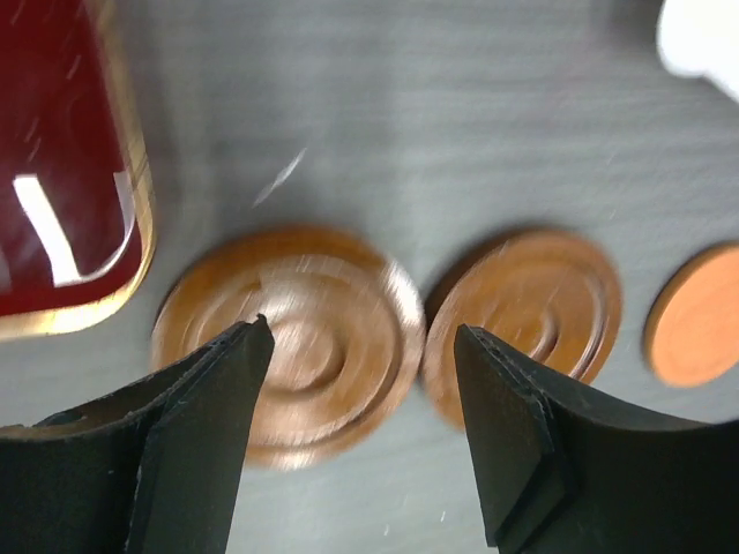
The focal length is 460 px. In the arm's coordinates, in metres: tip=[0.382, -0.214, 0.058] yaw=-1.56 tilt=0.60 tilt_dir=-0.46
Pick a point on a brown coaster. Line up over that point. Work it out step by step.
Brown coaster: at (340, 305)
Where the gripper would land: (333, 295)
Gap right in the picture ≈ 0.003 m
Gap up in the picture ≈ -0.004 m
Picture right, in the arm's axes = (cos(yaw), sin(yaw)) = (cos(-1.56), sin(-1.56)) = (0.011, -1.000)
Picture up, in the arm's axes = (-sin(yaw), cos(yaw)) = (1.000, 0.011)
Move = gap right × picture right + gap up × picture up = 0.003 × (0.011, -1.000) + (-0.004) × (1.000, 0.011) = (-0.004, -0.003) m
Target = tip + move = (0.382, -0.214) + (-0.004, -0.003) = (0.378, -0.217) m
Length of the move = √((-0.004)² + (-0.003)²) = 0.005 m
Lined up before moving (within 0.02 m)? 0.005 < 0.02, so yes
